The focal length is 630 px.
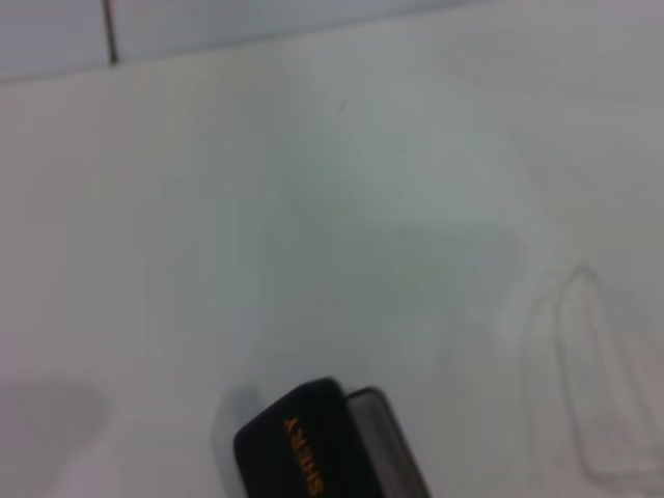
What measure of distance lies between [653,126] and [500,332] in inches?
9.08

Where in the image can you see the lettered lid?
[301,451]

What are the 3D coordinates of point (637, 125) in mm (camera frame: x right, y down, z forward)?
(233, -95, 476)

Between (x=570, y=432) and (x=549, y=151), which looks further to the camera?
(x=549, y=151)

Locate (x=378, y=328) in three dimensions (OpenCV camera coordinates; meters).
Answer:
(0.030, 0.043, 0.353)

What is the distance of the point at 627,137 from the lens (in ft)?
1.530

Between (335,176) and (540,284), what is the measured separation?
0.142m

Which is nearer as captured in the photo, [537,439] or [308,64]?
[537,439]

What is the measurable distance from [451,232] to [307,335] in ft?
0.385

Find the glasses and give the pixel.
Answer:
(586, 384)

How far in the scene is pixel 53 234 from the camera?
0.343 meters

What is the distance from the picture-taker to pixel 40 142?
368 millimetres

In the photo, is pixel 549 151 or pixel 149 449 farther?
pixel 549 151

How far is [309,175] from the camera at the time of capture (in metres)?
0.393

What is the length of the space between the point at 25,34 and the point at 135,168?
12.1cm

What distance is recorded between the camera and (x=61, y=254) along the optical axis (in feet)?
1.110

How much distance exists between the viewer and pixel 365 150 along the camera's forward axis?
16.22 inches

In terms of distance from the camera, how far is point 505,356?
0.360m

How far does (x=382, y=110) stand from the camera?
0.432m
